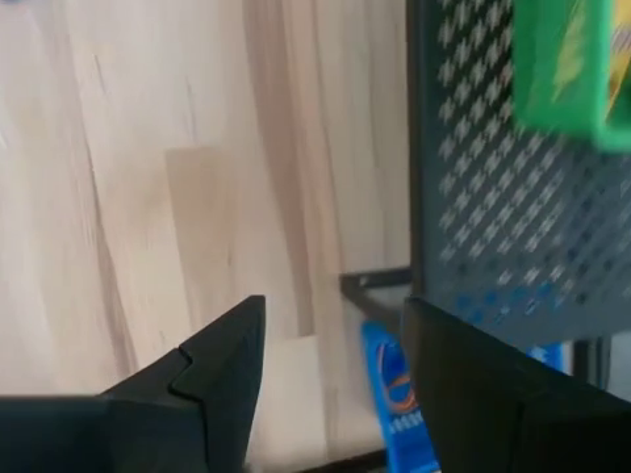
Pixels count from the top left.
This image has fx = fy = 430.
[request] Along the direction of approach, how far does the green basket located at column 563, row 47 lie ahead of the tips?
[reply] 7.6cm
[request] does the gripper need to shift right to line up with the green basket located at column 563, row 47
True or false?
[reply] True
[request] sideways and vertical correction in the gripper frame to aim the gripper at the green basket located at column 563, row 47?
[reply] 8.6cm to the right and 6.7cm up
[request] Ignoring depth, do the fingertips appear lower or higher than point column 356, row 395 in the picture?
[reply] Higher
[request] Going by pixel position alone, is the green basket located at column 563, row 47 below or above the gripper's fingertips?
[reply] Above
